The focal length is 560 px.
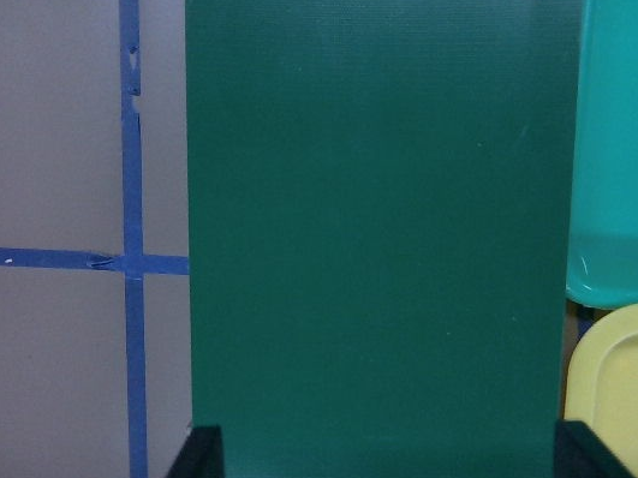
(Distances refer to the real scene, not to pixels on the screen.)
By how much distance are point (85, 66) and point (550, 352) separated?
0.262 meters

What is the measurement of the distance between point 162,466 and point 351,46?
246 millimetres

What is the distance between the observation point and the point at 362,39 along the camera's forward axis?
21.1cm

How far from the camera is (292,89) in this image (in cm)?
21.5

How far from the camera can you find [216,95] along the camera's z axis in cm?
21.8

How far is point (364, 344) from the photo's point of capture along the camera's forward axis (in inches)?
8.86

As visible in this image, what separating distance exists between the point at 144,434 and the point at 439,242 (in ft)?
0.667

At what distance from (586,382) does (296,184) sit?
168mm

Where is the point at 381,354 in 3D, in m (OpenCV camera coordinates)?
(0.025, 0.047, 0.225)

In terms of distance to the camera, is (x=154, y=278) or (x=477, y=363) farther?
(x=154, y=278)

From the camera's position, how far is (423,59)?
0.687ft

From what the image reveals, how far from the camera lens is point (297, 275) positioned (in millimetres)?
224

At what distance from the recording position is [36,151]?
0.984ft

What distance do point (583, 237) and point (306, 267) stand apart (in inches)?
5.90

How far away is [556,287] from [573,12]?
4.12 inches

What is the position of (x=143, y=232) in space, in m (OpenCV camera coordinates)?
(-0.093, -0.004, 0.299)

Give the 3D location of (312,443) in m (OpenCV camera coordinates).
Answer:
(-0.002, 0.085, 0.232)

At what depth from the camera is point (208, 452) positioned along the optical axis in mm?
133

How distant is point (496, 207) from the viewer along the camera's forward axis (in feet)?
0.698

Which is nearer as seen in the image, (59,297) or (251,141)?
(251,141)

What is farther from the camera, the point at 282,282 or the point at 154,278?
the point at 154,278
